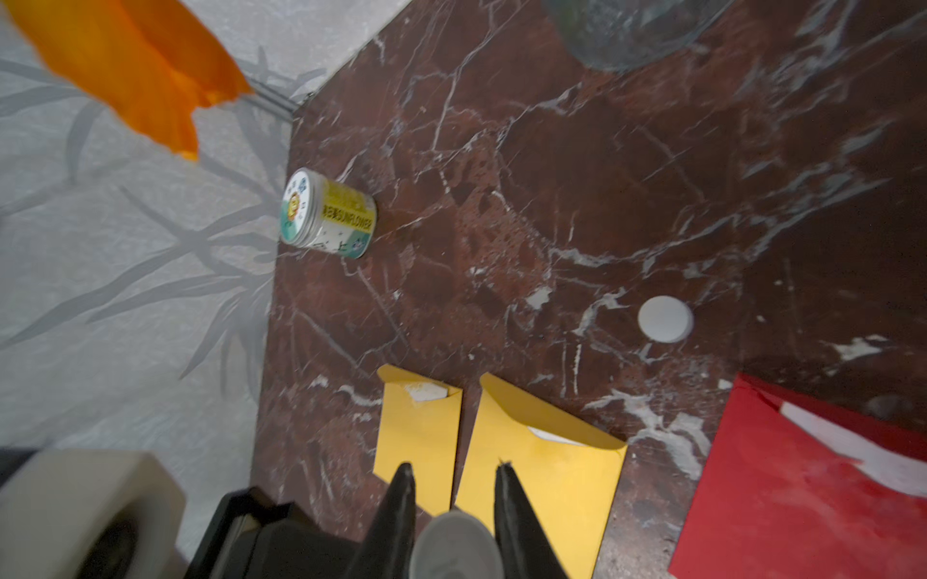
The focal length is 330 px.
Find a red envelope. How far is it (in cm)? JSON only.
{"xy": [802, 482], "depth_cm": 14.9}
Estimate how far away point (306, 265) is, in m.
0.533
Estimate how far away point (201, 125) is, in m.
0.591
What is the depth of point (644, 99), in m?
0.219
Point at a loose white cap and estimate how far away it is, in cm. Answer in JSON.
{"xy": [666, 318], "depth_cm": 17.7}
